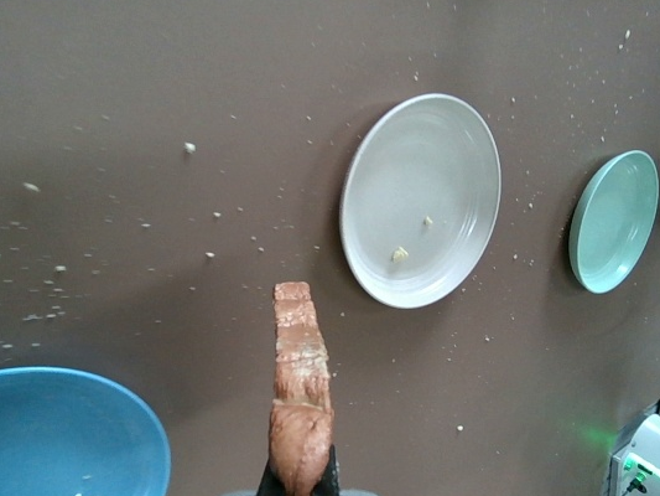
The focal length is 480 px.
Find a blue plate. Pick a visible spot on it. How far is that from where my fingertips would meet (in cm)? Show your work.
Where the fingertips would meet: at (303, 470), depth: about 16.4 cm
Blue plate: at (617, 208), depth: about 68.6 cm
Ahead = object depth - fingertip depth = 68.6 - 16.4 = 52.2 cm
Right of the fingertips: about 41.9 cm
Down from the fingertips: about -17.8 cm
Straight-line distance = sqrt(ahead^2 + right^2 + down^2) = sqrt(52.2^2 + 41.9^2 + (-17.8)^2) = 69.3 cm
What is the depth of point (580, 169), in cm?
61.5
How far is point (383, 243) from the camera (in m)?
0.449
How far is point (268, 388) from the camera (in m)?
0.438
